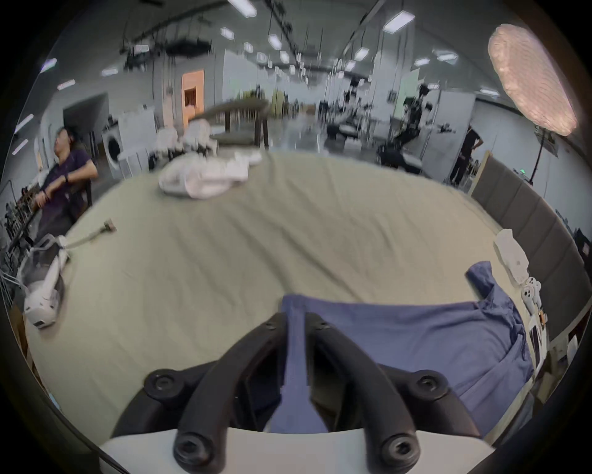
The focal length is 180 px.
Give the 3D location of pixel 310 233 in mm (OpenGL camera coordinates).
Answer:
(28, 8, -335)

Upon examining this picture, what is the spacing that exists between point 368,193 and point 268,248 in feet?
1.237

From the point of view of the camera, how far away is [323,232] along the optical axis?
34.1 centimetres

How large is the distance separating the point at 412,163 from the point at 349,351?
280.0 cm

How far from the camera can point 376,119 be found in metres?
2.943

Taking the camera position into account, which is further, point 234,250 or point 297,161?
point 297,161

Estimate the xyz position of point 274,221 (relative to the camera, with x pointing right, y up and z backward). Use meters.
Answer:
(-0.044, 0.032, -0.350)

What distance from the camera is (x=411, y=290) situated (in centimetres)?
25.6

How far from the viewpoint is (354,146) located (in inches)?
113.70

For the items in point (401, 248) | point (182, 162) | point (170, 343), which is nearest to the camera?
point (170, 343)

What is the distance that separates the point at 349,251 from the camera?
0.310 m

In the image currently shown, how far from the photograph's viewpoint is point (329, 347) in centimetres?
6.9

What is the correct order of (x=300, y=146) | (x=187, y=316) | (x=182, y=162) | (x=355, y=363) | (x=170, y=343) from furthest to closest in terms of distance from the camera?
(x=300, y=146) → (x=182, y=162) → (x=187, y=316) → (x=170, y=343) → (x=355, y=363)

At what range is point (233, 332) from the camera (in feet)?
0.611

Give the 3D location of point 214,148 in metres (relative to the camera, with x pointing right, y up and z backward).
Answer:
(-0.390, 0.423, -0.705)

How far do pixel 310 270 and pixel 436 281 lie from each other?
262mm

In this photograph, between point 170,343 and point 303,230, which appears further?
point 303,230

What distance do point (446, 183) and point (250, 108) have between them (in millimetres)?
2913

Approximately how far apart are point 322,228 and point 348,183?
0.272m

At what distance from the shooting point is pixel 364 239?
341 millimetres

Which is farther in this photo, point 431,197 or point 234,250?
point 431,197

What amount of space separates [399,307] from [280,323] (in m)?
0.223

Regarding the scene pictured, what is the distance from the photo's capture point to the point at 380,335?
190 mm
